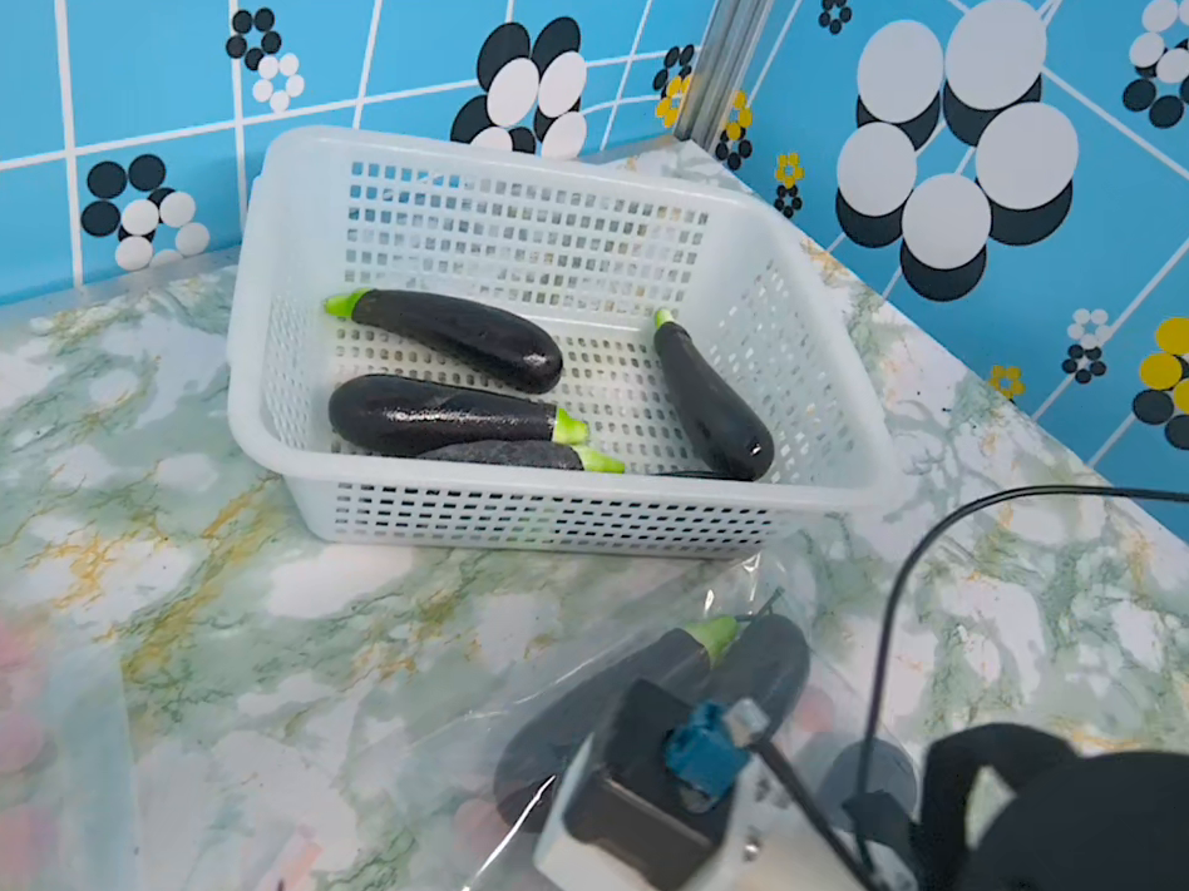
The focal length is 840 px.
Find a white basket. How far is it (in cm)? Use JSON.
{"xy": [585, 247], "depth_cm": 59.7}
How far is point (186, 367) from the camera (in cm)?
52.8
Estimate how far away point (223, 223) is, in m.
0.616
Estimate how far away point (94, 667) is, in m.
0.402
